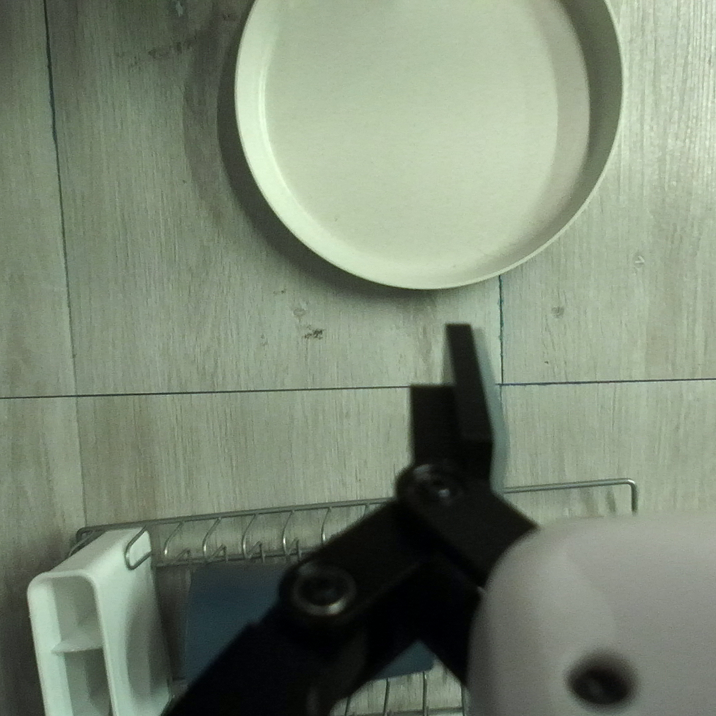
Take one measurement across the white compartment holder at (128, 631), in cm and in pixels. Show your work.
True size ≈ 8.8 cm
Edges: (32, 638), (159, 619)
Size in the image = sqrt((159 - 32)^2 + (638 - 619)^2) = 128 px
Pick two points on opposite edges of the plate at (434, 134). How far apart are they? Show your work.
True size ≈ 24.1 cm
Edges: (241, 144), (612, 144)
Size in the image = 612 - 241 = 371 px
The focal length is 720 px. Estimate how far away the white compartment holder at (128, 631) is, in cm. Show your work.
Distance = focal length * true size / size in the image = 720 * 8.8 / 128 = 49.5 cm
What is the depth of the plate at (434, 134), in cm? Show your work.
Distance = focal length * true size / size in the image = 720 * 24.1 / 371 = 46.8 cm
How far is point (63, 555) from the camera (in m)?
0.529
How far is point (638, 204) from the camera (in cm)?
48.1
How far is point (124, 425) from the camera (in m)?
0.516
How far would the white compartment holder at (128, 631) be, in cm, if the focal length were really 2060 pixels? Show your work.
Distance = focal length * true size / size in the image = 2060 * 8.8 / 128 = 141.6 cm
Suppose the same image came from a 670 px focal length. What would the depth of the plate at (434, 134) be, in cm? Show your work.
Distance = focal length * true size / size in the image = 670 * 24.1 / 371 = 43.5 cm
